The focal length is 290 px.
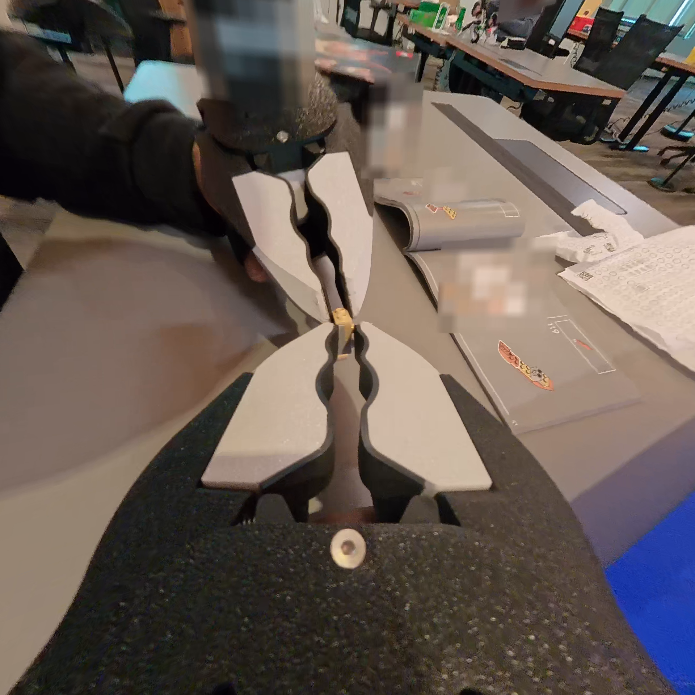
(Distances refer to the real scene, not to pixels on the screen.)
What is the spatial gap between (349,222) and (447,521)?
141mm

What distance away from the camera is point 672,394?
0.230 metres

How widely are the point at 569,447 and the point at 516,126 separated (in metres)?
0.699

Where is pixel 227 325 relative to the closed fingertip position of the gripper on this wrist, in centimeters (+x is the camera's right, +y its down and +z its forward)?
(-8.9, -0.7, 7.2)

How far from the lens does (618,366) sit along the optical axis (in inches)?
9.45

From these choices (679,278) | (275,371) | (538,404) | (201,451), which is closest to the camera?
(201,451)

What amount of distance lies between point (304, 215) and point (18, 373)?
0.198 meters

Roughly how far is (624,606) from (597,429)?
0.342 feet

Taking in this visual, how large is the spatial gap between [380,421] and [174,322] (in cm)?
19.3

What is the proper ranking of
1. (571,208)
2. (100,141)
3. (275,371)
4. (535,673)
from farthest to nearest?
(571,208)
(100,141)
(275,371)
(535,673)

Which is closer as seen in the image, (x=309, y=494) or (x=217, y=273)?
(x=309, y=494)

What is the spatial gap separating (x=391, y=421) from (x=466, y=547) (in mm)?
33

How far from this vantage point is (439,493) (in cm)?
6.3

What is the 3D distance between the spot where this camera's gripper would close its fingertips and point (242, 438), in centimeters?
8.2

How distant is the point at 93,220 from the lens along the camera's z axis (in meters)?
0.266

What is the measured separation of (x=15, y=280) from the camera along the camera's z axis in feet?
0.713

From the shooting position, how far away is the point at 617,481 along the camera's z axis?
0.598 feet

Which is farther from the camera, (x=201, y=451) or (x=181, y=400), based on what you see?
(x=181, y=400)

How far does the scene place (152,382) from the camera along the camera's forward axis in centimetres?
18.3

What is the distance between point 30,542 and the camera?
0.431 feet

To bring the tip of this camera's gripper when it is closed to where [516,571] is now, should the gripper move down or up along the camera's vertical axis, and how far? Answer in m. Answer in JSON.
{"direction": "down", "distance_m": 0.046}

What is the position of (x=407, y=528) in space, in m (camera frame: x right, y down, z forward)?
(0.011, 0.033, 0.052)

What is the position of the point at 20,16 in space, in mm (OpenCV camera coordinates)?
(-376, -381, 335)

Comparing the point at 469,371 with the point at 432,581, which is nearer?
the point at 432,581

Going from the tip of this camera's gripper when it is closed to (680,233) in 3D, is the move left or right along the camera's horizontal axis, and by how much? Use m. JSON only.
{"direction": "right", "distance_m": 0.360}

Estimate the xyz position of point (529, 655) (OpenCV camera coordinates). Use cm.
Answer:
(2.5, 4.2, 4.0)

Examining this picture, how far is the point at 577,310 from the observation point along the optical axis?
0.278m
